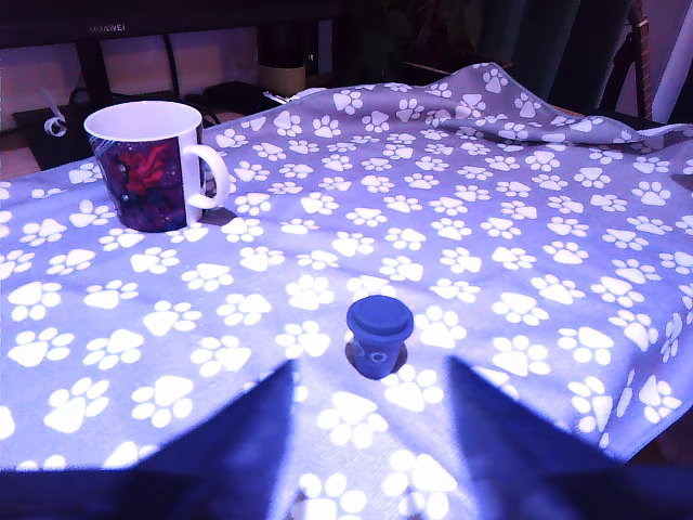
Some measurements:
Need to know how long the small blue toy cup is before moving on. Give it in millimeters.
46mm.
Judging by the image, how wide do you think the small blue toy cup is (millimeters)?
28mm.
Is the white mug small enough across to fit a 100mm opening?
Yes.
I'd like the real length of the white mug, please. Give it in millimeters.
107mm.
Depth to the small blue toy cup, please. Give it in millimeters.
252mm.
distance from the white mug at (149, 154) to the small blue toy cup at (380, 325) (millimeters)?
211mm.
